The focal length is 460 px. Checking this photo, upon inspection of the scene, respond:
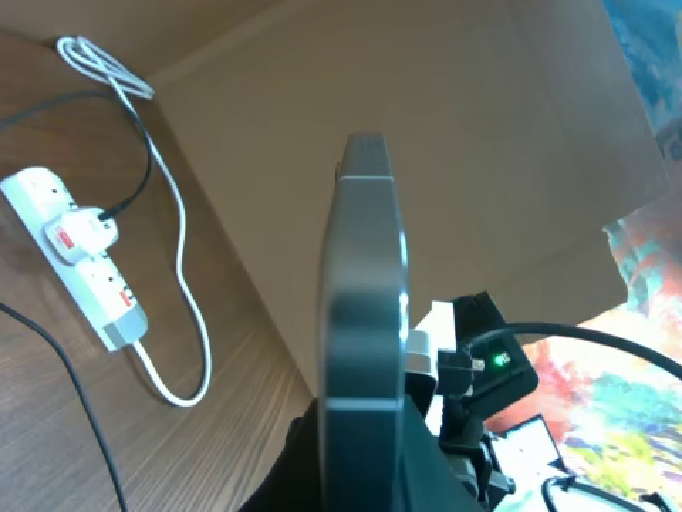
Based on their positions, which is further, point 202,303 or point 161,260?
point 202,303

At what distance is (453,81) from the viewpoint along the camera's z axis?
78.2 centimetres

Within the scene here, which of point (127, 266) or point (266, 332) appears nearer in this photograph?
point (127, 266)

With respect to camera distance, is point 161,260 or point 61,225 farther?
point 161,260

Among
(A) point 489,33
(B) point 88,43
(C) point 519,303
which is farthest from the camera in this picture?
(C) point 519,303

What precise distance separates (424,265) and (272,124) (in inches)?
15.06

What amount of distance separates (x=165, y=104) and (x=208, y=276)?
34.6 cm

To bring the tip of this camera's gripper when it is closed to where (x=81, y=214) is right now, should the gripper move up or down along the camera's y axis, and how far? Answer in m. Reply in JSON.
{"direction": "up", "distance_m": 0.075}

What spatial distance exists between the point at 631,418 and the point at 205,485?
8.199 ft

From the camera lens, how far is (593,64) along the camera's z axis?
0.741 metres

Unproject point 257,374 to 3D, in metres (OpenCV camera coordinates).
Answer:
(-0.139, 0.200, 0.781)

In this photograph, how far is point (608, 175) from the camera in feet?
2.545

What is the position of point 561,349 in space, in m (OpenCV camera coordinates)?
(1.136, 0.478, 2.307)

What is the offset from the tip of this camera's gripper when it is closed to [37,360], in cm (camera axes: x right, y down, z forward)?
(-27.2, 5.9, 32.1)

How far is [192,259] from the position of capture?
745mm

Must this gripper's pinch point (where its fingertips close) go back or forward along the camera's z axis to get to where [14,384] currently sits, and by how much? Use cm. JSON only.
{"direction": "forward", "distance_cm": 29.3}

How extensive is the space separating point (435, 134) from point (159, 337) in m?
0.551

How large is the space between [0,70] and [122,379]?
0.374 meters

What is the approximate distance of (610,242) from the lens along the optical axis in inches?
31.57

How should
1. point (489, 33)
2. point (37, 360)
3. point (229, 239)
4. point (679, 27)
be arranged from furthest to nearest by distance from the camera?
point (679, 27) > point (229, 239) > point (489, 33) > point (37, 360)

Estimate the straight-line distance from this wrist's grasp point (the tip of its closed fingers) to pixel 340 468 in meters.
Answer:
0.036

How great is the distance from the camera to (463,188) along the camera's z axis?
32.22 inches

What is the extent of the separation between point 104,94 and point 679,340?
251.0 centimetres

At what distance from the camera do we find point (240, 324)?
31.62 inches

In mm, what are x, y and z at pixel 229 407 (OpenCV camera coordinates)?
(-159, 216, 663)

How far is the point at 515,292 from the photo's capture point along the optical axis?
0.848 meters

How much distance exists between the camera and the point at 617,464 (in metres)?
2.377
